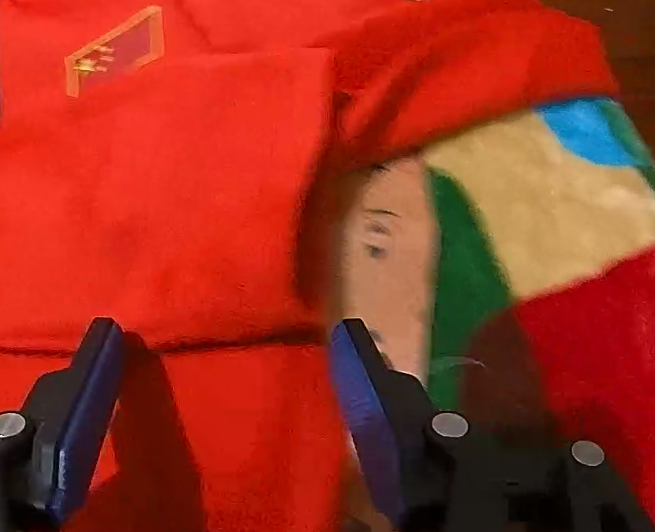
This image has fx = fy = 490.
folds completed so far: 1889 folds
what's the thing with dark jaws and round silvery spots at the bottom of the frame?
the robot's gripper

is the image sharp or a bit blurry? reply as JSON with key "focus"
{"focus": "a bit blurry"}

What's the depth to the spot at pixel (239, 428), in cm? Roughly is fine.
12

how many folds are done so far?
1889 folds have been completed so far.

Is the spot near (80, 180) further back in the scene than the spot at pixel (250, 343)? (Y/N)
Y

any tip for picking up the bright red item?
Pinch a raised fold or edge of the fabric and lift slowly so it doesn't drag whatever is underneath.

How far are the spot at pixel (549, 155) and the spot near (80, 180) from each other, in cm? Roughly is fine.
19

